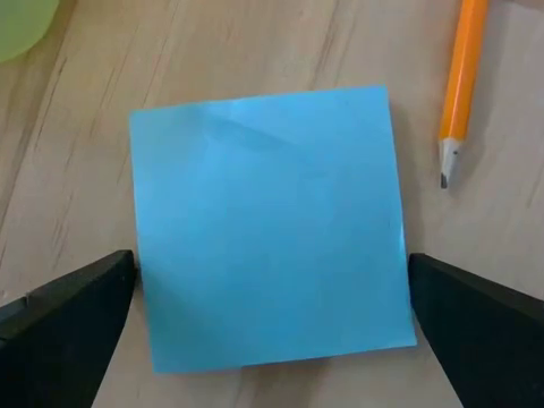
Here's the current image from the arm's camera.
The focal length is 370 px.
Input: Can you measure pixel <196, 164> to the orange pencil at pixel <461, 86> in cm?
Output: It comes to 8.5 cm.
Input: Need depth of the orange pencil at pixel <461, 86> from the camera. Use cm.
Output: I'd estimate 11.8 cm.
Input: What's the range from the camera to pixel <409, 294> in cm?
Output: Roughly 10.8 cm.
